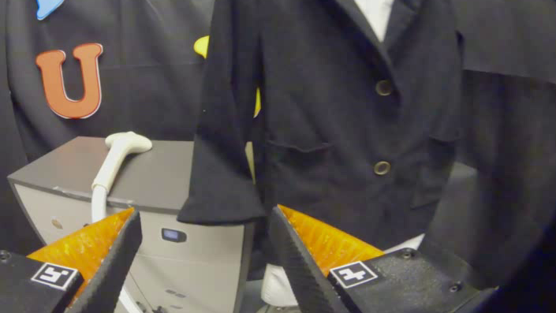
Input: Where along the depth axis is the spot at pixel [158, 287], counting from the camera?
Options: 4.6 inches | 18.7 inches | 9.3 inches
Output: 18.7 inches
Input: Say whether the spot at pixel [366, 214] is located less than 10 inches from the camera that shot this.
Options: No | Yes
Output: No
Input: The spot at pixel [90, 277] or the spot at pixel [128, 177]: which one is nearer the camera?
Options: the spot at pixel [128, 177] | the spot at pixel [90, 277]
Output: the spot at pixel [90, 277]
